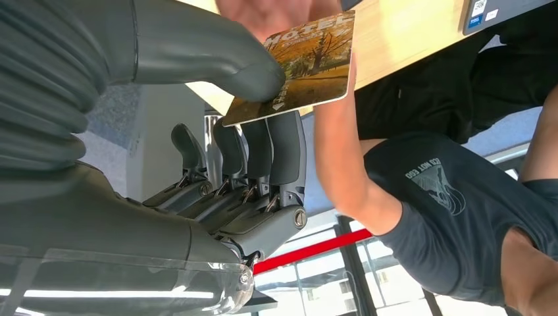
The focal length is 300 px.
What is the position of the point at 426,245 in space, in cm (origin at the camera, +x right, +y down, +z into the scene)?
(23.3, 13.9, 46.2)

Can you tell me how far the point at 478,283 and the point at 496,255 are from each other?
0.166ft

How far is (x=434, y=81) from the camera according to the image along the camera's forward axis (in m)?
0.630

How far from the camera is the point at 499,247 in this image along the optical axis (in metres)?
0.450

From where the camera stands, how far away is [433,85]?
24.86 inches

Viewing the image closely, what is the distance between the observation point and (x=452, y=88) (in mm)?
626

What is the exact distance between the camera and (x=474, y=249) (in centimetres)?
45.6

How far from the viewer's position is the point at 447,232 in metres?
0.466

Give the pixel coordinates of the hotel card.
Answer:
(299, 68)

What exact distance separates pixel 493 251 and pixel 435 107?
1.044 feet

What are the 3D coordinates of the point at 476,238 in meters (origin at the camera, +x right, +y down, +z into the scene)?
(0.310, 0.128, 0.460)

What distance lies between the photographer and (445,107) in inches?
25.09

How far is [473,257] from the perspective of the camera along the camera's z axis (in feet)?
1.488
